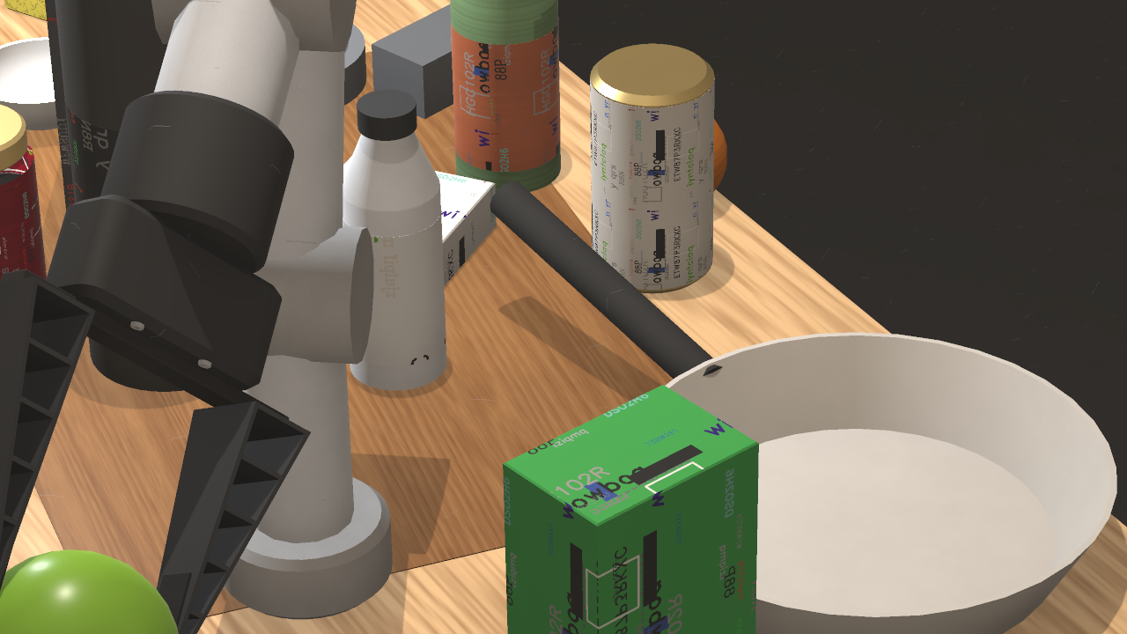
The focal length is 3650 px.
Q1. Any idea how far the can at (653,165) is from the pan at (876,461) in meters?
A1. 0.21 meters.

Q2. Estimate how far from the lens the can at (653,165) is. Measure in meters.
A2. 1.93 meters.

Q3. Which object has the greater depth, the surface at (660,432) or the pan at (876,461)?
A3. The pan at (876,461).

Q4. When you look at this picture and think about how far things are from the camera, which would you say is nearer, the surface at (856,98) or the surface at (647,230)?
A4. The surface at (647,230).

